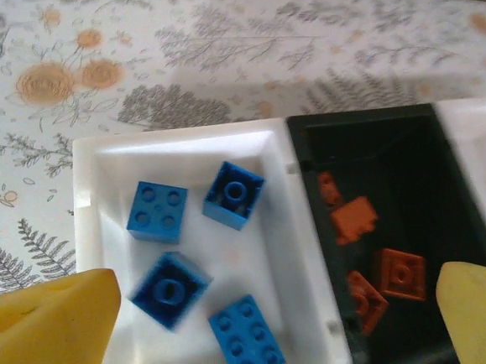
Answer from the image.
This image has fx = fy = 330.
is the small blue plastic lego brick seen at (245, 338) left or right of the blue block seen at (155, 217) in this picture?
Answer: Right
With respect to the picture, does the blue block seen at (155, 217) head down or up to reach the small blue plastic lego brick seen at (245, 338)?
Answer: Down
